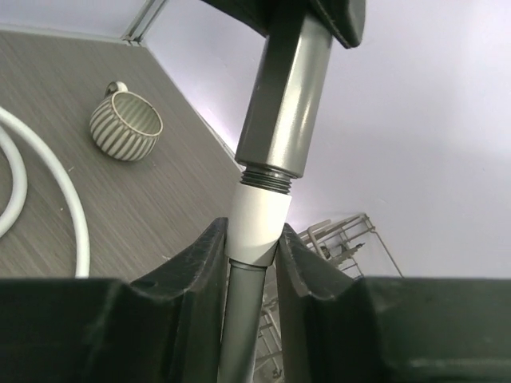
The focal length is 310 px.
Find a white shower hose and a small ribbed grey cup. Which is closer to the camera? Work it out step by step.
White shower hose: at (9, 120), depth ≈ 37.1 cm
Small ribbed grey cup: at (126, 125), depth ≈ 44.0 cm
Depths: 37.1 < 44.0
Closer: white shower hose
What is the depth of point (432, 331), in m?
0.030
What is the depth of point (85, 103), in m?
0.507
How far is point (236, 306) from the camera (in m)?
0.116
